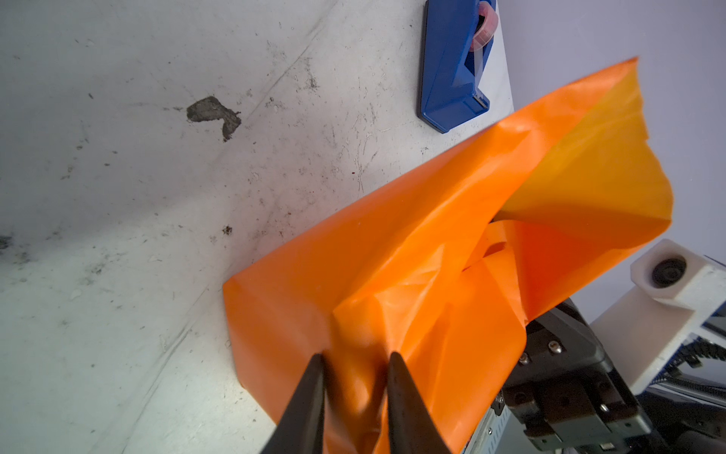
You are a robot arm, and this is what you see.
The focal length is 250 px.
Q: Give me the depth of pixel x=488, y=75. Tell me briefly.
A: Looks like 18.1 in.
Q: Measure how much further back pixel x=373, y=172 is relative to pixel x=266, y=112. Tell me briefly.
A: Roughly 2.8 in.
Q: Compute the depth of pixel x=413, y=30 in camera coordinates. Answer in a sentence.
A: Pixel x=413, y=30 sits about 12.5 in away.
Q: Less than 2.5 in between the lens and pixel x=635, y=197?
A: nope
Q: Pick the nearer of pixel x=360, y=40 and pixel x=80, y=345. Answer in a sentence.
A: The nearer one is pixel x=80, y=345.
